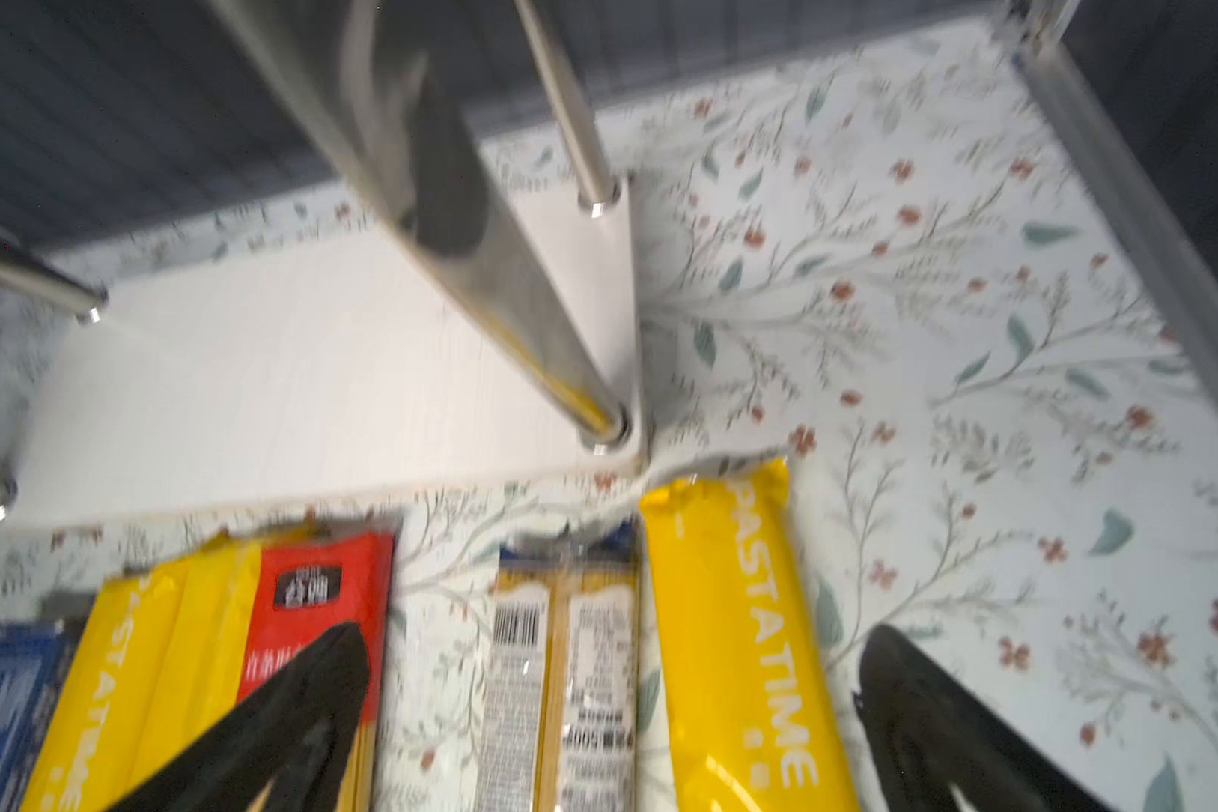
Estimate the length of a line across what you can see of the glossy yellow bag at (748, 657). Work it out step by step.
True size ≈ 8.1 cm
Endpoints: (663, 676), (817, 643)
Size in the image = √((817 − 663)² + (676 − 643)²) = 157 px
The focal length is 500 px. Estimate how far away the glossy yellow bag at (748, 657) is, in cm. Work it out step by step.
Depth = focal length × true size ÷ size in the image = 500 × 8.1 ÷ 157 = 25.8 cm
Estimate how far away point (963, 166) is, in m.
0.365
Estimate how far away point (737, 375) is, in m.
0.343
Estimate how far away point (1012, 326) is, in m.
0.311
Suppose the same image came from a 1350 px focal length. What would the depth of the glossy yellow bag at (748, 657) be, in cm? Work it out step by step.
Depth = focal length × true size ÷ size in the image = 1350 × 8.1 ÷ 157 = 69.6 cm
